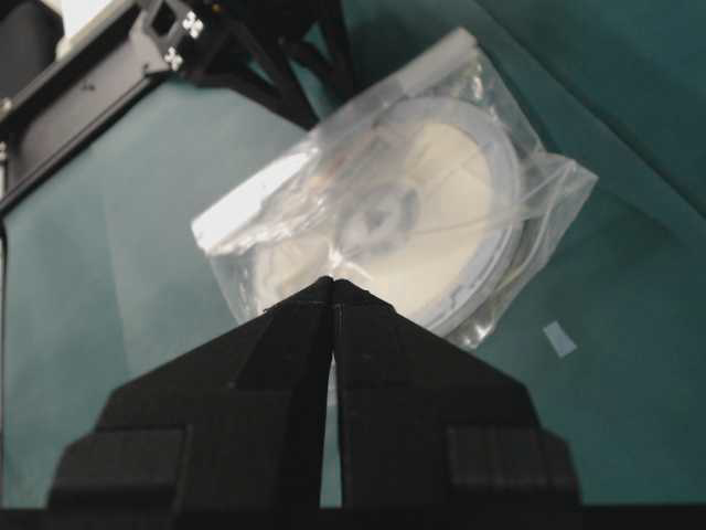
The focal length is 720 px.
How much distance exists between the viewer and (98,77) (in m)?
0.750

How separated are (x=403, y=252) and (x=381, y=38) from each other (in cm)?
19.4

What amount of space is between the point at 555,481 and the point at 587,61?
370 millimetres

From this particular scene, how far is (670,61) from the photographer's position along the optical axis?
0.368 meters

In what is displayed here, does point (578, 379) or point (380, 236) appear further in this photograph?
point (380, 236)

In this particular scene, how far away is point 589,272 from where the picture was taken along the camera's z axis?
1.107 feet

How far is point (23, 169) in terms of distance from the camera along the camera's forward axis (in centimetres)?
74.3

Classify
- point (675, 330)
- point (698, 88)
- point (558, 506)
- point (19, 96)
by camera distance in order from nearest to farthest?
point (558, 506), point (675, 330), point (698, 88), point (19, 96)

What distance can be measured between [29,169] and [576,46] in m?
0.564

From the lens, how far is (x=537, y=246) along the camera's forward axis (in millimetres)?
357

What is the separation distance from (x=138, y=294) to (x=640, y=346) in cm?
35.6

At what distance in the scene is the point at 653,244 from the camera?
0.326m

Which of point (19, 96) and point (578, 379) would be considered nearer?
point (578, 379)

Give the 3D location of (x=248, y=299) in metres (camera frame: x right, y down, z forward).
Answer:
(-0.063, 0.015, 0.456)

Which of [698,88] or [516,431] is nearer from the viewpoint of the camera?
[516,431]

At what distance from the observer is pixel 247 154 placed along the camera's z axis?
1.756 ft

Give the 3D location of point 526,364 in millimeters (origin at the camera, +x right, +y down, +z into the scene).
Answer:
(83, 41, 332)

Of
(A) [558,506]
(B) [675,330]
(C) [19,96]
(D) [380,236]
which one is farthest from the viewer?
(C) [19,96]

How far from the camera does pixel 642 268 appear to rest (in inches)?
12.74

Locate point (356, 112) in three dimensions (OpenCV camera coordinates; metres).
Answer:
(0.006, -0.109, 0.477)

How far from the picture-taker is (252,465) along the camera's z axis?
8.3 centimetres

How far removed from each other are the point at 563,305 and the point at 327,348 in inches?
9.14

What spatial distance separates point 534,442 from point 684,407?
0.793 ft
